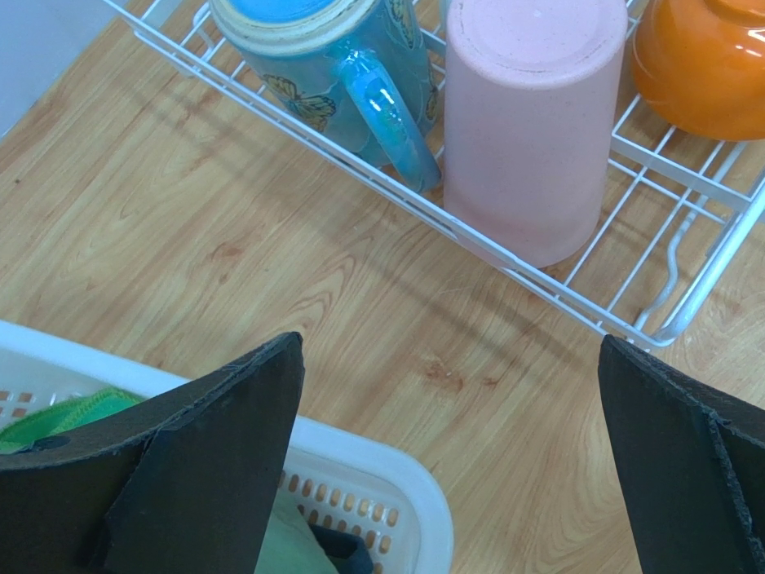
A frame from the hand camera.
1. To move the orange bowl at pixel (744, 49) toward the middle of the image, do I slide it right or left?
left
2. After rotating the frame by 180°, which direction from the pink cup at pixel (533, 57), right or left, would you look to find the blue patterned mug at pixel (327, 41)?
right
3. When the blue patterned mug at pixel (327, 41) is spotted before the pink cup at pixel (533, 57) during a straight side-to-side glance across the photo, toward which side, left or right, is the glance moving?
right
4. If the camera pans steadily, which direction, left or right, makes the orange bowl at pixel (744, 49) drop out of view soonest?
left
